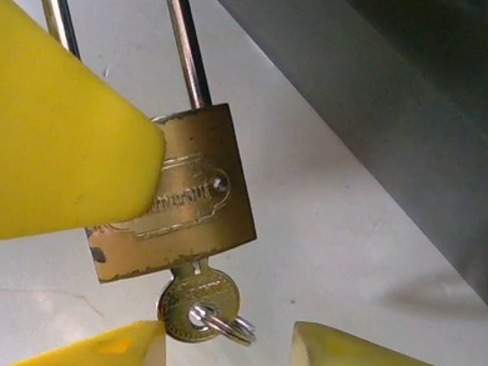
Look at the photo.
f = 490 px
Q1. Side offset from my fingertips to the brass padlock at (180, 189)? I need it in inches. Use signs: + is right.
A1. -0.3

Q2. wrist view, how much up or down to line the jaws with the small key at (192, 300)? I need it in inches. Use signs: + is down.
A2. -0.5

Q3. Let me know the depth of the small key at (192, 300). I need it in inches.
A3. 3.5

